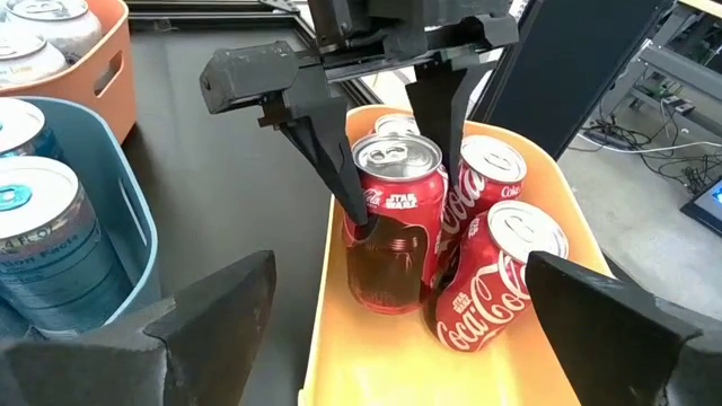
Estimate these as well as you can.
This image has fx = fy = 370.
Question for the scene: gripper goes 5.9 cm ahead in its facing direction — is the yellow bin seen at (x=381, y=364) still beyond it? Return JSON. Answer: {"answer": true}
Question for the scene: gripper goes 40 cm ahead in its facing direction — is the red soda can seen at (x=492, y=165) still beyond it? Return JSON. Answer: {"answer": false}
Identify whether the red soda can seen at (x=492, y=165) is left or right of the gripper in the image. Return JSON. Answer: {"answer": "right"}
